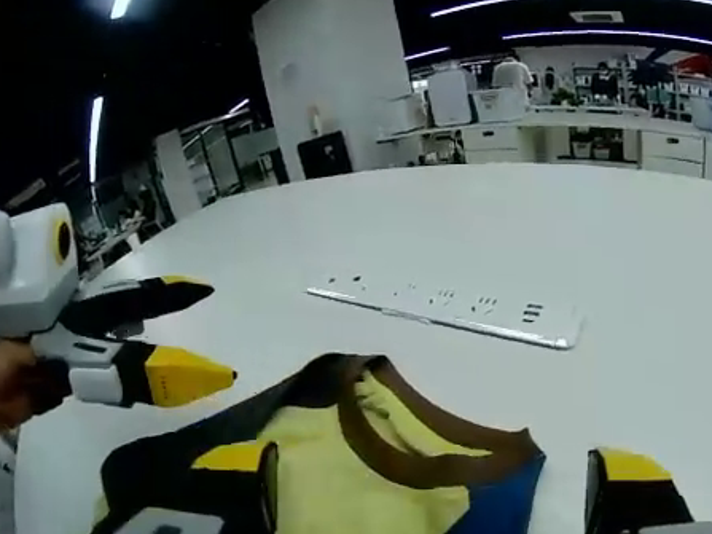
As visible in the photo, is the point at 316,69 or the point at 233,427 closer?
the point at 233,427

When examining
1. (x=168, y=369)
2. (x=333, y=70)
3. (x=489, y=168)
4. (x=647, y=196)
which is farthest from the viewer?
(x=333, y=70)

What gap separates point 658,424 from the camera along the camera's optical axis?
0.376 feet

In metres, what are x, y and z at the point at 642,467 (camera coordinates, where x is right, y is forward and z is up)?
(0.078, 0.056, -0.057)

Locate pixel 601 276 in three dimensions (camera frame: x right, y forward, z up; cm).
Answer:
(22.0, 24.7, -0.5)

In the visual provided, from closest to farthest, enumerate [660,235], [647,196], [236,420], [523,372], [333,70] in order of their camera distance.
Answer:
[523,372], [236,420], [660,235], [647,196], [333,70]

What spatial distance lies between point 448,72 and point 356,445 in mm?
2319

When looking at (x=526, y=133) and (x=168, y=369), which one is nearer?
(x=168, y=369)

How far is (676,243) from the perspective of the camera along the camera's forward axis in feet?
0.80

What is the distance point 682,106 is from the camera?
2386 mm

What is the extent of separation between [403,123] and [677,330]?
2.48 meters

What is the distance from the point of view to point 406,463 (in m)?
0.16

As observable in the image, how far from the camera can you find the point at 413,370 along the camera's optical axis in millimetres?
233

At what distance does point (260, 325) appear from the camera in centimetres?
36.0

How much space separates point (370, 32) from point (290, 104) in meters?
0.99

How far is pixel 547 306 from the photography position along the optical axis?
0.785 feet

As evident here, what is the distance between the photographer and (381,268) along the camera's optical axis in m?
0.39

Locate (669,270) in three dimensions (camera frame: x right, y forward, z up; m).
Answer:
(0.291, 0.215, 0.004)

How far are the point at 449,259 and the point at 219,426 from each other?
0.928ft

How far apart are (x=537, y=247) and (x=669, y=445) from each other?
0.26 metres

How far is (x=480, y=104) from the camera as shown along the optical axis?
6.283ft

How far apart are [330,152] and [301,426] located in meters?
2.62

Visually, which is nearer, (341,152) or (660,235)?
(660,235)
